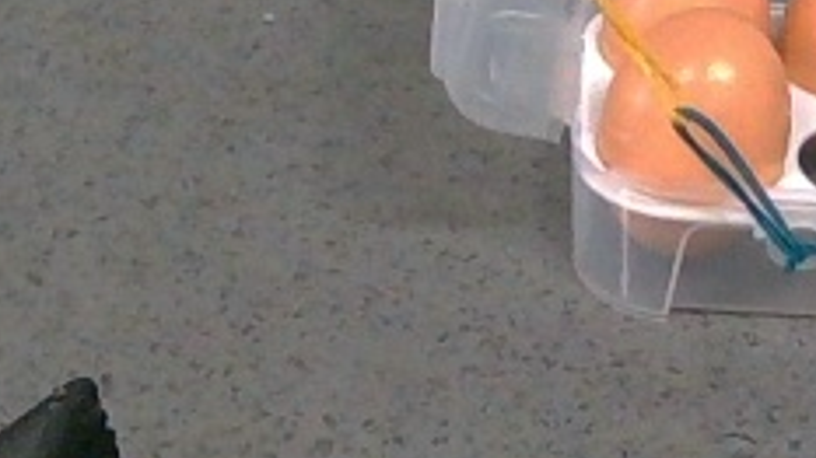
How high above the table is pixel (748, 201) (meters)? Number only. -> 0.040
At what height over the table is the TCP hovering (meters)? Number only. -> 0.128
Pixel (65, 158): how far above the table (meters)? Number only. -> 0.000
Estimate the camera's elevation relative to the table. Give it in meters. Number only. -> 0.200
